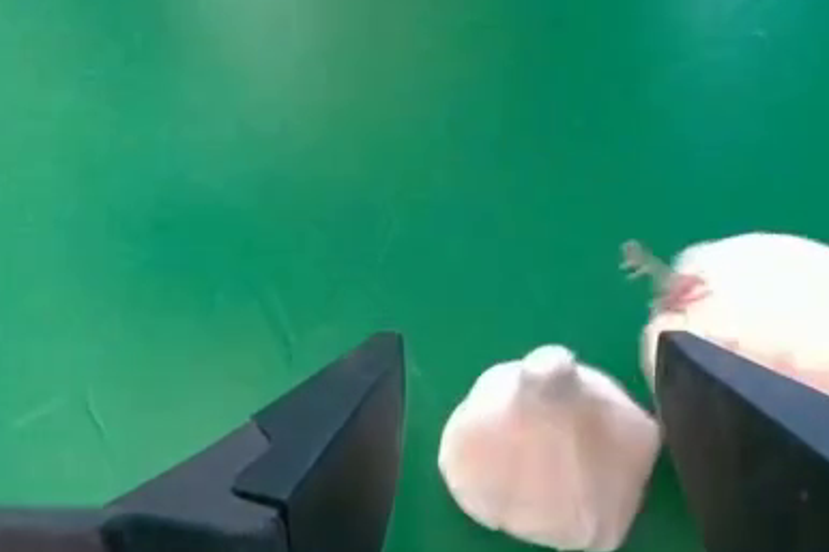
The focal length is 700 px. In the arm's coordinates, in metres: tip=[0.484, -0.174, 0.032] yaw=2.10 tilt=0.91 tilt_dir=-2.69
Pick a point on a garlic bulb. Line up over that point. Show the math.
Garlic bulb: at (544, 473)
Spot straight below the gripper: (533, 377)
Error right in the picture ~ 0.004 m
Error up in the picture ~ -0.011 m
Picture right, in the arm's axes = (cos(yaw), sin(yaw)) = (cos(2.10), sin(2.10)) = (-0.505, 0.863)
Picture up, in the arm's axes = (-sin(yaw), cos(yaw)) = (-0.863, -0.505)
Move = error right * picture right + error up * picture up = 0.004 * (-0.505, 0.863) + (-0.011) * (-0.863, -0.505) = (0.007, 0.009) m
New position = tip + move = (0.484, -0.174) + (0.007, 0.009) = (0.491, -0.165) m
Distance to move = sqrt(0.007**2 + 0.009**2) = 0.011 m
Lined up already (within 0.02 m)? 0.011 < 0.02, so yes
